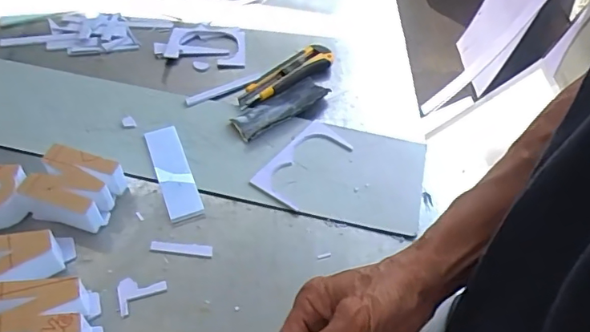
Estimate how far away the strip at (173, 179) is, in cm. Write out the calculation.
Opposite edges: (160, 129), (188, 218)
Real size ≈ 11.1 cm
Size in pixels = sqrt((188 - 160)^2 + (218 - 129)^2) = 93 px
Focal length ≈ 520 px
Distance = focal length * real size / size in pixels = 520 * 11.1 / 93 = 62.1 cm
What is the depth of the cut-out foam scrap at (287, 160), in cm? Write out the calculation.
Opposite edges: (331, 129), (271, 197)
Real size ≈ 11.1 cm
Size in pixels = sqrt((331 - 271)^2 + (197 - 129)^2) = 91 px
Distance = focal length * real size / size in pixels = 520 * 11.1 / 91 = 63.4 cm
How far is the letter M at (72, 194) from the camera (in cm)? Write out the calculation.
Opposite edges: (24, 179), (114, 207)
Real size ≈ 10.4 cm
Size in pixels = sqrt((114 - 24)^2 + (207 - 179)^2) = 94 px
Distance = focal length * real size / size in pixels = 520 * 10.4 / 94 = 57.5 cm
